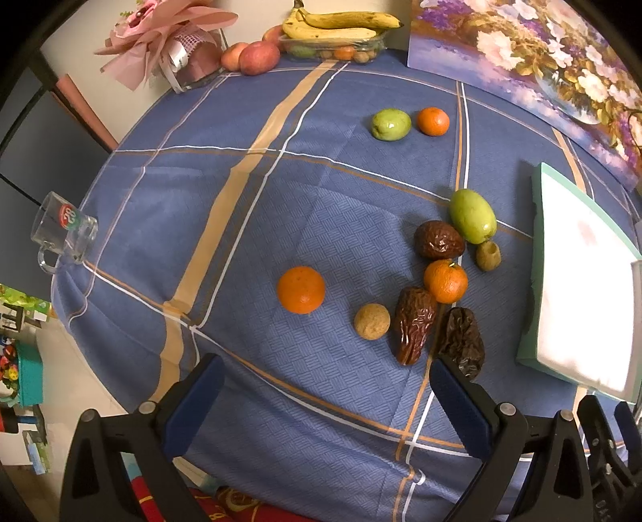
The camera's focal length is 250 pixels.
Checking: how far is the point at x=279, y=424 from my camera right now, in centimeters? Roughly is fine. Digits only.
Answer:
17
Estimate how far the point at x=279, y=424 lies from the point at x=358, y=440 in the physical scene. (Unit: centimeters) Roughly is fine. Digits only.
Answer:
6
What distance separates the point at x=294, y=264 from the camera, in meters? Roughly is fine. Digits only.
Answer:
0.21
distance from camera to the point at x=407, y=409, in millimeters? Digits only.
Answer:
163
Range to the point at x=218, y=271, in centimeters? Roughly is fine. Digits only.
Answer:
21
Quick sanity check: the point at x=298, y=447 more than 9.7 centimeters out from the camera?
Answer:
Yes.
